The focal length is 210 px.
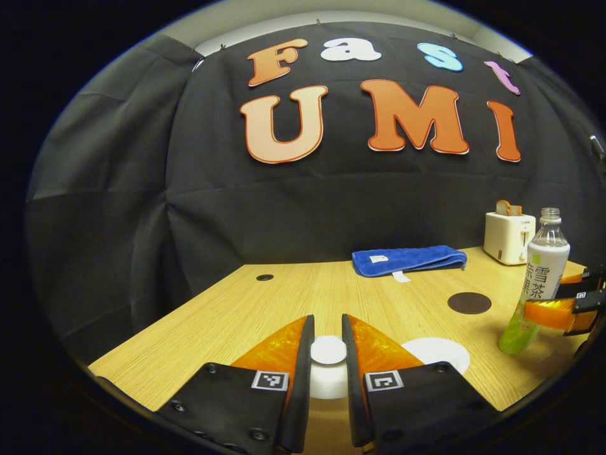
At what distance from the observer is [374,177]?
0.595 metres

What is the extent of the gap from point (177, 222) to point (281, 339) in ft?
2.512

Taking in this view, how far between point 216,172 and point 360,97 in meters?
0.595

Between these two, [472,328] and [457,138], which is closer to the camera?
[472,328]

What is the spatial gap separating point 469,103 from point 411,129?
280 millimetres

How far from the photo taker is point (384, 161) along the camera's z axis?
0.573 metres

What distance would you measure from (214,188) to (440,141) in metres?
0.812

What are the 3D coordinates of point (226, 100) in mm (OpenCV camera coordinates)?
(-331, -579, 624)

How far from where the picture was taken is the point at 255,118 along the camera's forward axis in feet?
2.061

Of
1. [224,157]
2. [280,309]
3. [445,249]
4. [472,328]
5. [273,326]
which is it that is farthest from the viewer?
[224,157]

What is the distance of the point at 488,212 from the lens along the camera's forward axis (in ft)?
1.641

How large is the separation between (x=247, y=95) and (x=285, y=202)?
523mm

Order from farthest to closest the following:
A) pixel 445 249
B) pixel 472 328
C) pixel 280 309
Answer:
pixel 445 249, pixel 280 309, pixel 472 328

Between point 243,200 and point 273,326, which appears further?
point 243,200

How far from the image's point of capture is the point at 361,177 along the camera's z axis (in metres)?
0.605

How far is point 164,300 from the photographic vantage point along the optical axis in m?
0.595

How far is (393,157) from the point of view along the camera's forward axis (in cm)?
55.9

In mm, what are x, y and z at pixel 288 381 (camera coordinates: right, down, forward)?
(-9, 74, 62)

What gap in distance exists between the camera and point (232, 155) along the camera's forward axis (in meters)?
0.668

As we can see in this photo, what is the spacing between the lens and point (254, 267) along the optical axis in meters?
0.742

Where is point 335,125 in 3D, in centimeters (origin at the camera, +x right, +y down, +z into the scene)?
(9.8, -38.4, 58.4)

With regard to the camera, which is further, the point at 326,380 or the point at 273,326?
the point at 273,326

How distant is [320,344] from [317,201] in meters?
0.581
